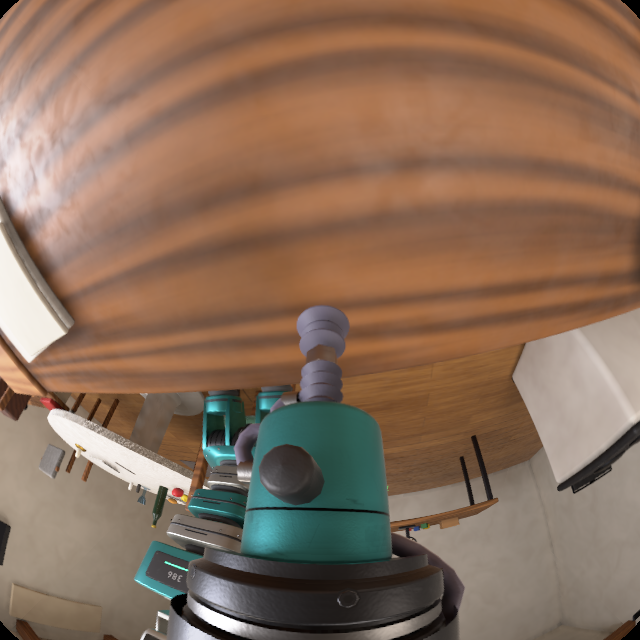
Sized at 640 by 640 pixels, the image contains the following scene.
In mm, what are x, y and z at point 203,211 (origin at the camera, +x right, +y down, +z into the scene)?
(-78, -73, 155)

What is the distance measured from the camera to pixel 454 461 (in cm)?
279.7

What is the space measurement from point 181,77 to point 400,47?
0.425ft

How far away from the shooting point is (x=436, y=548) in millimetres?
2805

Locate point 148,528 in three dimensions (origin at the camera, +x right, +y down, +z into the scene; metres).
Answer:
(-2.766, 3.362, 2.679)

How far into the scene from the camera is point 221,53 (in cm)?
8.9

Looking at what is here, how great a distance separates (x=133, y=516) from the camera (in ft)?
8.291

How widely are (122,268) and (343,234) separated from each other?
0.186m

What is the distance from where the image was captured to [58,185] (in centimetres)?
12.5

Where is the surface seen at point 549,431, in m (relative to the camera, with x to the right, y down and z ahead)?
(1.442, 0.701, 1.115)

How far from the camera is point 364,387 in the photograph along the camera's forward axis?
1.723 m

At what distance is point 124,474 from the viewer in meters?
1.384

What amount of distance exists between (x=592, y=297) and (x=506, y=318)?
0.134 m

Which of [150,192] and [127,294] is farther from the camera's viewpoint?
[127,294]

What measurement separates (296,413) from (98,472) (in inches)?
168.92

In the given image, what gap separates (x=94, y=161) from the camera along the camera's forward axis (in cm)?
12.1

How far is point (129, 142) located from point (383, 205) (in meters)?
0.180

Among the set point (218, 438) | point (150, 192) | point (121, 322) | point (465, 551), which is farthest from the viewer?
point (465, 551)

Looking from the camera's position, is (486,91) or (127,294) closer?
(486,91)

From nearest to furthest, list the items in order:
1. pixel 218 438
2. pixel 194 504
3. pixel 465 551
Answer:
pixel 194 504 < pixel 218 438 < pixel 465 551

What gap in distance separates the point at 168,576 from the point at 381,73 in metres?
0.677

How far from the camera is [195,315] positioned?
211 mm

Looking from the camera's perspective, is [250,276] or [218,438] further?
[218,438]
